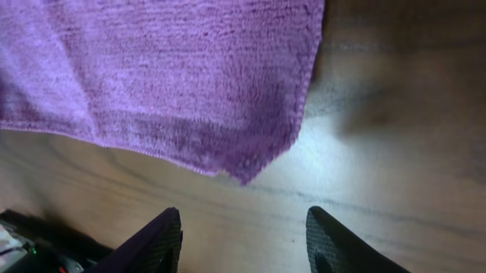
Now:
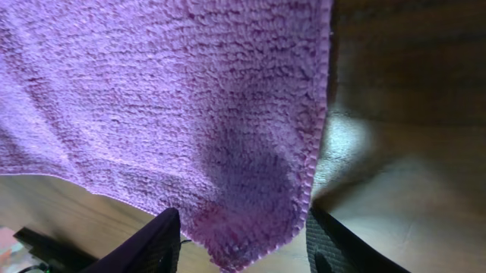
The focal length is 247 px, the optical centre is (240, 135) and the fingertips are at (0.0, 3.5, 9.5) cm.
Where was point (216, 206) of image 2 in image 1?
[218, 140]
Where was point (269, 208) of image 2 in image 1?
[268, 132]
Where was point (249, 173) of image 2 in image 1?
[253, 105]
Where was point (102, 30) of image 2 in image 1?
out of view
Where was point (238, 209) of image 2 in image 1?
[239, 140]
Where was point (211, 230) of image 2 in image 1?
[222, 156]
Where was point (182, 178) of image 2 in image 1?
[193, 120]
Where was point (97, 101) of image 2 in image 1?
[128, 49]
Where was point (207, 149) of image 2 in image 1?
[223, 87]
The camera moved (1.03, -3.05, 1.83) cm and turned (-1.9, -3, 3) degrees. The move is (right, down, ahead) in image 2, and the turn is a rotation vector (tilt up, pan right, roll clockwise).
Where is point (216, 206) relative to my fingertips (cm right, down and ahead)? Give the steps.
Same point in image 1: (218, 140)
Lens distortion: small
Without the rotation = (218, 140) rotated by (1.9, 3, -3) degrees = (231, 133)
Disparity in y = 133 − 206 = -73 px
Pixels from centre = 133 − 135 = -2 px
Depth = (focal length × move down − pixels from centre × move ahead) / disparity = (247 × (-3.05) − (-2) × 1.83) / (-73) = (-753.35 − (-3.66)) / (-73) = -749.69 / (-73) = 10.3 cm
Right of the camera = (x − centre x) × depth / focal length = (216 − 240) × 10.3 / 247 = -1.0 cm
Down from the camera = (y − centre y) × depth / focal length = (206 − 135) × 10.3 / 247 = 3.0 cm
From the fingertips = (right, down, depth) − fingertips = (-1.0, 3.0, 10.3) − (0.0, 3.5, 9.5) = (-1.0, -0.5, 0.8) cm
Between the fingers? maybe
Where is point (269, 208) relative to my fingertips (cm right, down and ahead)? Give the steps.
Same point in image 1: (268, 132)
Lens distortion: small
Without the rotation = (268, 132) rotated by (1.9, 3, -3) degrees = (281, 122)
Disparity in y = 122 − 208 = -86 px
Pixels from centre = 122 − 135 = -13 px
Depth = (focal length × move down − pixels from centre × move ahead) / disparity = (247 × (-3.05) − (-13) × 1.83) / (-86) = (-753.35 − (-23.79)) / (-86) = -729.56 / (-86) = 8.5 cm
Right of the camera = (x − centre x) × depth / focal length = (269 − 240) × 8.5 / 247 = 1.0 cm
Down from the camera = (y − centre y) × depth / focal length = (208 − 135) × 8.5 / 247 = 2.5 cm
From the fingertips = (right, down, depth) − fingertips = (1.0, 2.5, 8.5) − (0.0, 3.5, 9.5) = (1.0, -1.0, -1.0) cm
Between the fingers? maybe
